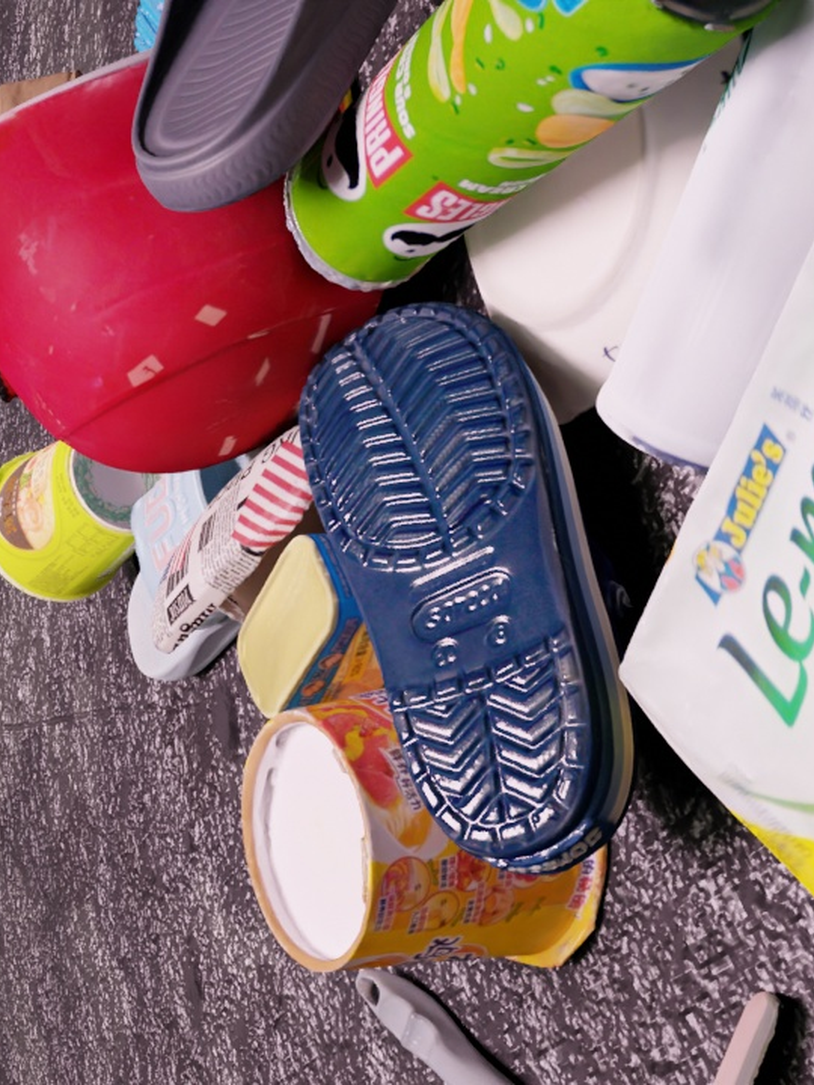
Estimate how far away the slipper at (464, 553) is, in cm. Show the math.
Opposite edges: (388, 311), (558, 871)
Real size across the line of sight ≈ 23.5 cm
Apparent size = √((558 − 388)² + (871 − 311)²) = 585 px
Focal length ≈ 1380 px
Depth = focal length × real size ÷ apparent size = 1380 × 23.5 ÷ 585 = 55.4 cm
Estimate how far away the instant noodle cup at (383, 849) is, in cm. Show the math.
Opposite edges: (245, 854), (607, 856)
Real size across the line of sight ≈ 15.7 cm
Apparent size = √((607 − 245)² + (856 − 854)²) = 362 px
Depth = focal length × real size ÷ apparent size = 1380 × 15.7 ÷ 362 = 59.9 cm
